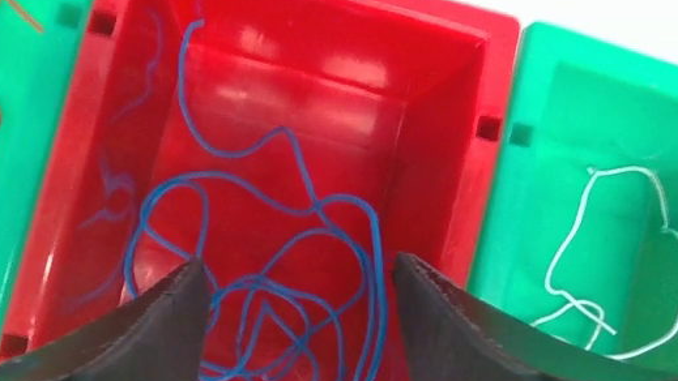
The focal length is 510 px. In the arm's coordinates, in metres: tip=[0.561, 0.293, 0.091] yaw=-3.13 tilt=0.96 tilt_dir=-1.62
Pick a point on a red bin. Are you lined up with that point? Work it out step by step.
Red bin: at (461, 108)
Where the gripper would land, going straight down: (289, 260)
Gap right in the image ~ 0.049 m
Gap up in the image ~ 0.047 m
Image right, in the arm's axes = (cos(yaw), sin(yaw)) = (cos(-3.13), sin(-3.13)) = (-1.000, -0.012)
Image up, in the arm's axes = (-sin(yaw), cos(yaw)) = (0.012, -1.000)
Move = gap right * image right + gap up * image up = 0.049 * (-1.000, -0.012) + 0.047 * (0.012, -1.000) = (-0.048, -0.048) m
New position = tip + move = (0.561, 0.293) + (-0.048, -0.048) = (0.513, 0.245) m
Length of the move = sqrt((-0.048)**2 + (-0.048)**2) = 0.068 m
Lined up (within 0.02 m)? 0.068 >= 0.02, so no
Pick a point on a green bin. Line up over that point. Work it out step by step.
Green bin: at (566, 135)
Where the gripper would land, going straight down: (289, 260)
Gap right in the image ~ 0.110 m
Gap up in the image ~ 0.050 m
Image right, in the arm's axes = (cos(yaw), sin(yaw)) = (cos(-3.13), sin(-3.13)) = (-1.000, -0.012)
Image up, in the arm's axes = (-sin(yaw), cos(yaw)) = (0.012, -1.000)
Move = gap right * image right + gap up * image up = 0.110 * (-1.000, -0.012) + 0.050 * (0.012, -1.000) = (-0.109, -0.051) m
New position = tip + move = (0.561, 0.293) + (-0.109, -0.051) = (0.452, 0.242) m
Length of the move = sqrt((-0.109)**2 + (-0.051)**2) = 0.120 m
Already lined up (within 0.02 m)? 0.120 >= 0.02, so no
